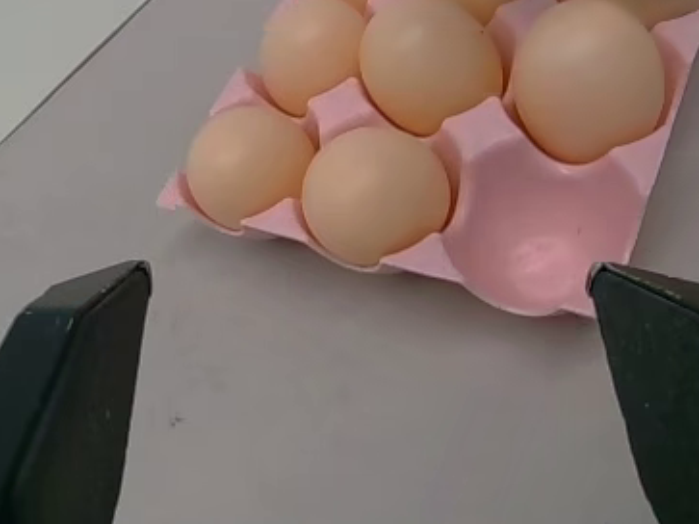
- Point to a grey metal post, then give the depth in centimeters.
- Grey metal post not found.
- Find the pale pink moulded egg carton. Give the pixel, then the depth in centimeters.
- <532, 201>, 21 centimeters
